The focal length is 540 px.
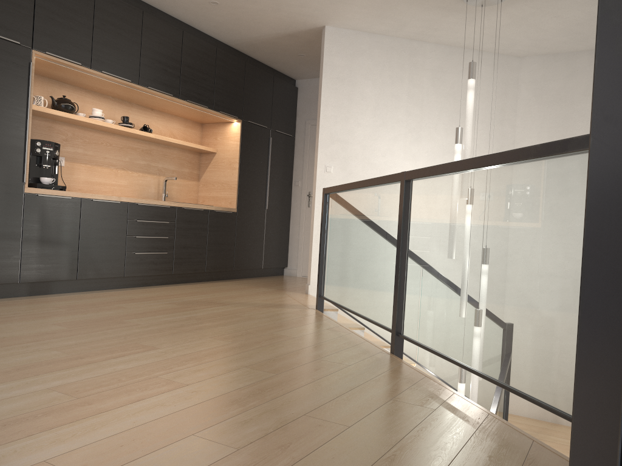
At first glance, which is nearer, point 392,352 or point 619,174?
point 619,174

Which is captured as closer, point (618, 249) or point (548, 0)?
point (618, 249)

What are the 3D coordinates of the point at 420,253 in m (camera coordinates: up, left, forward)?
(-0.10, -0.56, 2.74)

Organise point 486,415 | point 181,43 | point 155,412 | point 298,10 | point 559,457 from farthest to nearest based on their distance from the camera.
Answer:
point 181,43
point 298,10
point 486,415
point 155,412
point 559,457

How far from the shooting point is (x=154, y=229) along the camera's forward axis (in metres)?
5.26

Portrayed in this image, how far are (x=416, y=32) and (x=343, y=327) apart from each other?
130 inches

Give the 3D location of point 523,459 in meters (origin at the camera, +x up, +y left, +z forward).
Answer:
(-0.68, -0.64, 1.63)

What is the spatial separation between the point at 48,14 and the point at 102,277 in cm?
218

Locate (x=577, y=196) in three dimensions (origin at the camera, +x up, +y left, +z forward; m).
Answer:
(0.12, -0.85, 1.72)

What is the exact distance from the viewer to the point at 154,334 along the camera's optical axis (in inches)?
122

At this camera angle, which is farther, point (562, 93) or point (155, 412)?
point (562, 93)

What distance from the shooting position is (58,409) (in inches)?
71.2

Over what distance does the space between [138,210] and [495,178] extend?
3.76 metres

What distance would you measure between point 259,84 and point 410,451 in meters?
5.65

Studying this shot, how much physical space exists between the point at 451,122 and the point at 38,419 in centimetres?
502

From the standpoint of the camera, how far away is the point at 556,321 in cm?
178

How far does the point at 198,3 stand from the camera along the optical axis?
16.5 feet

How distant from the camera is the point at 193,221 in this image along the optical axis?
573 centimetres

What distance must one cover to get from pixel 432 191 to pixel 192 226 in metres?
3.58

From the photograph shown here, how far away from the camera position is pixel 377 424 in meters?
1.85

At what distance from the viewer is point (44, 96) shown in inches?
190

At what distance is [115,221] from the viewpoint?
4.85m

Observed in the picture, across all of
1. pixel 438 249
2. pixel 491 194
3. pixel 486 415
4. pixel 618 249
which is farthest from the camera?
pixel 438 249
